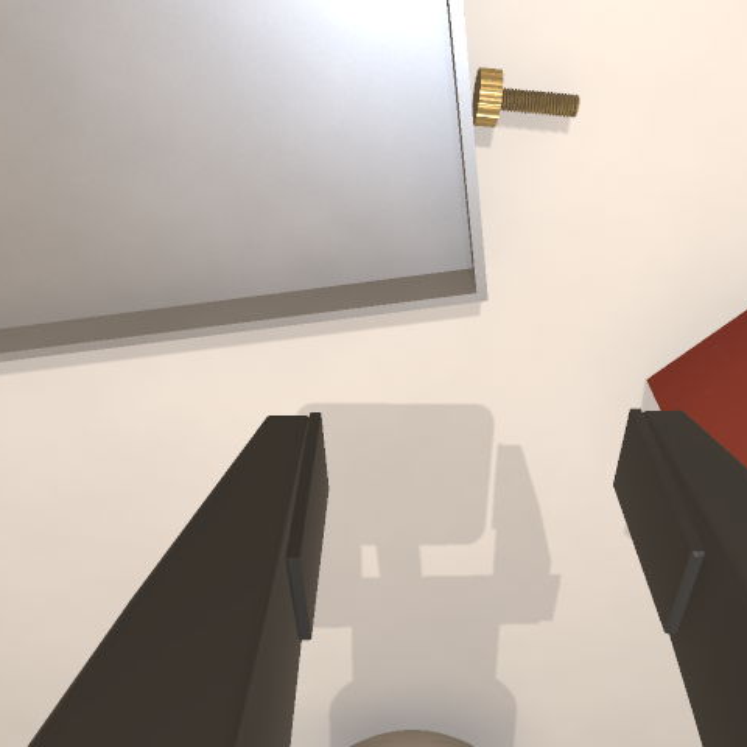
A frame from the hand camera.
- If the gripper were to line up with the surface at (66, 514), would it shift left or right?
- To line up with the surface at (66, 514), the gripper must shift left.
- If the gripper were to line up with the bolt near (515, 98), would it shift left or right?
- To line up with the bolt near (515, 98), the gripper must shift right.
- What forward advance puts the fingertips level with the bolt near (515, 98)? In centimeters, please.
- In the gripper's forward direction, the gap from the tips to the bolt near (515, 98) measures 11.1 centimeters.
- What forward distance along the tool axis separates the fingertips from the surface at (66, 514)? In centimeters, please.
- The along-axis distance from the fingertips to the surface at (66, 514) works out to 12.5 centimeters.
